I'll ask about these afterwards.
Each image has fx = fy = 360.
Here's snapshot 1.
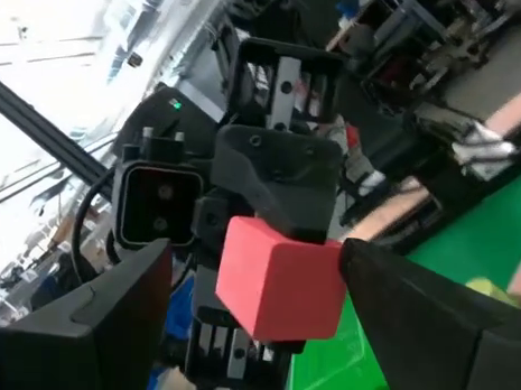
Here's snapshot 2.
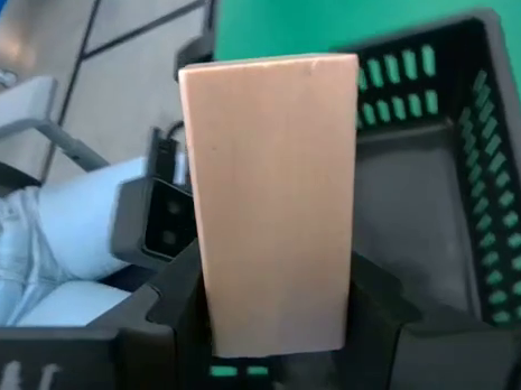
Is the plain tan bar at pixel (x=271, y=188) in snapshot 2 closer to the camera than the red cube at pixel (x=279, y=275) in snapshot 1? yes
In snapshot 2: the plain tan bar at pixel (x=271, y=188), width 0.030 meters
